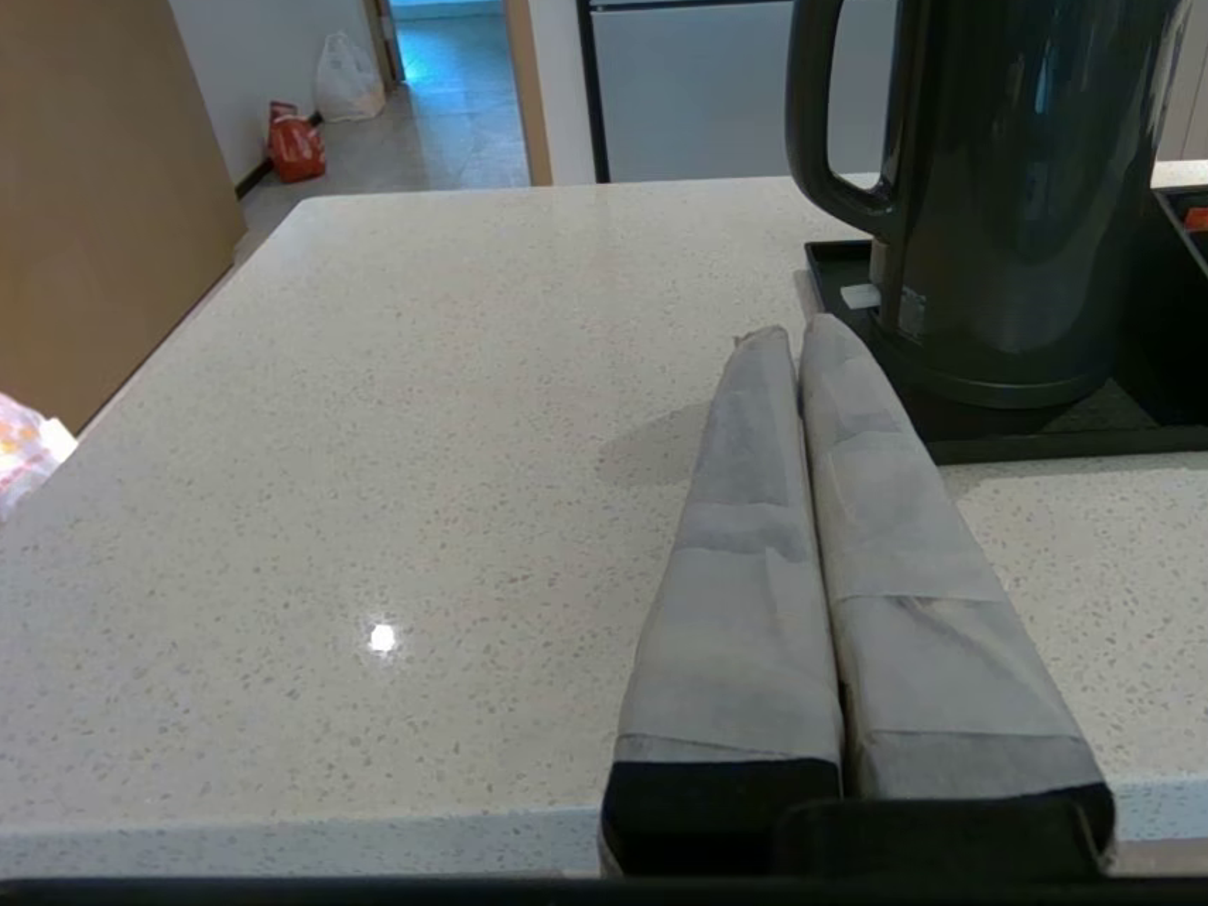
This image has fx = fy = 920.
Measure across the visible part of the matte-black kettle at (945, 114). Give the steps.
Physical size ≈ 18.3 cm
Edges: (788, 80), (1153, 161)
Apparent size = sqrt((1153 - 788)^2 + (161 - 80)^2) = 374 px
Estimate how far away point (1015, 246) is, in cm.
45.9
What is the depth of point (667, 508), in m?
0.451
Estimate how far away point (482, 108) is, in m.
4.371
